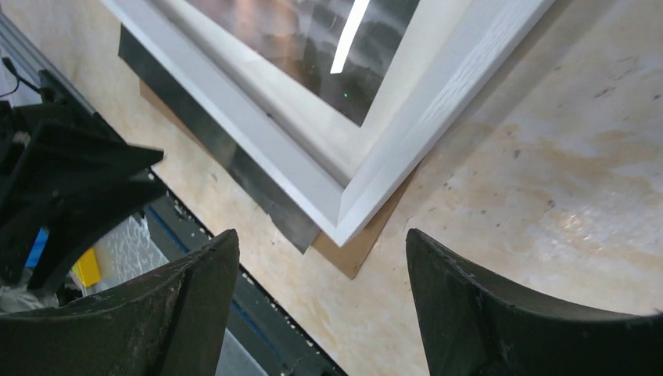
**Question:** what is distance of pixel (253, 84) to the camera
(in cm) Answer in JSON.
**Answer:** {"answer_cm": 25.7}

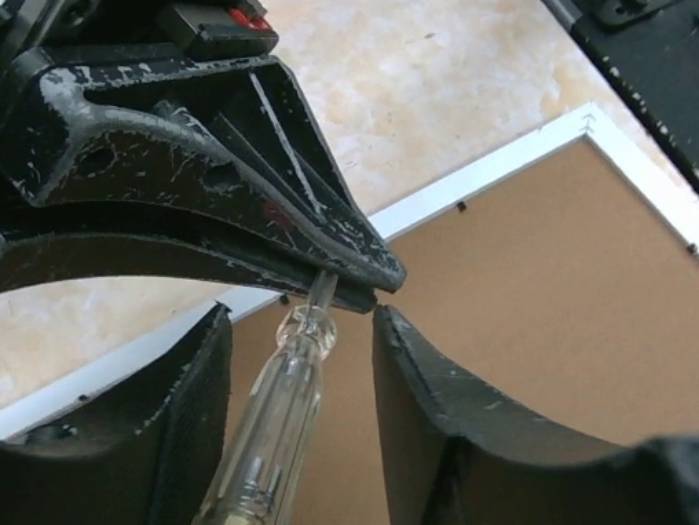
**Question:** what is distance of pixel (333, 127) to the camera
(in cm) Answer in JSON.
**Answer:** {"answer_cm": 42.1}

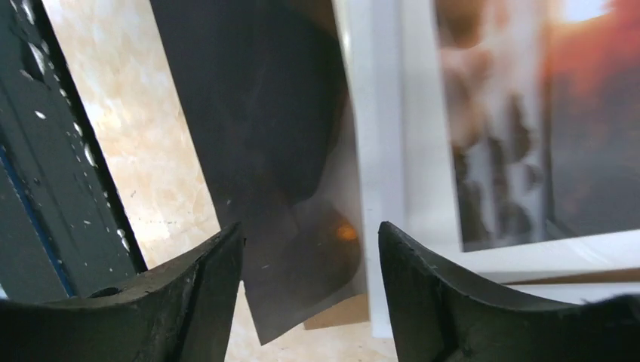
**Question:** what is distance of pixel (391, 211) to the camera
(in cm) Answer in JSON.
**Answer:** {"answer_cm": 20.2}

